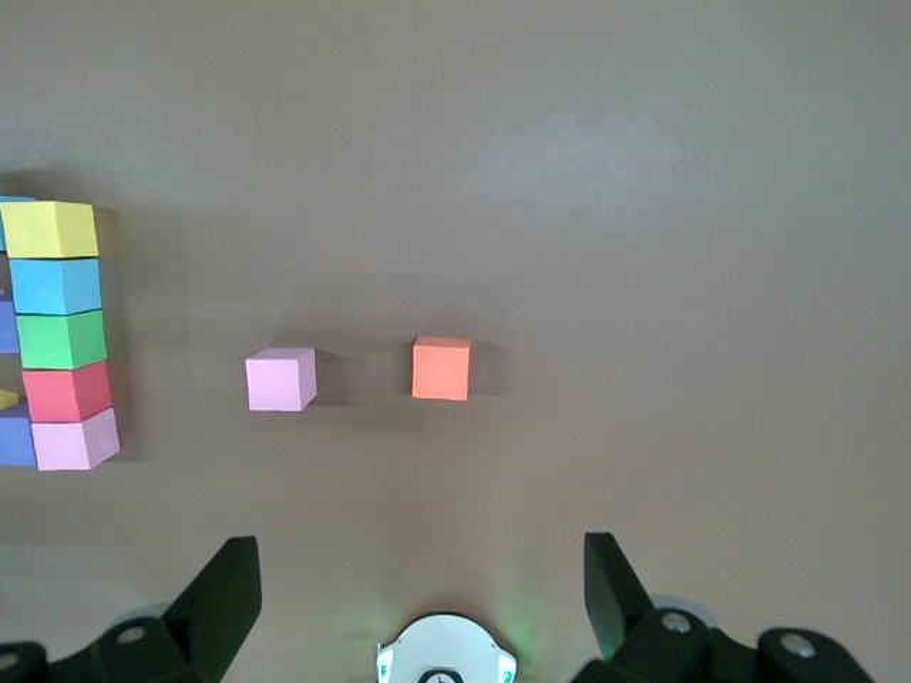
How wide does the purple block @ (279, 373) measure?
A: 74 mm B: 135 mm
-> A
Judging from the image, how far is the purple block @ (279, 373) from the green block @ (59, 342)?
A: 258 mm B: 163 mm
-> A
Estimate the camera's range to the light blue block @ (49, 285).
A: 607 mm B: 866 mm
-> A
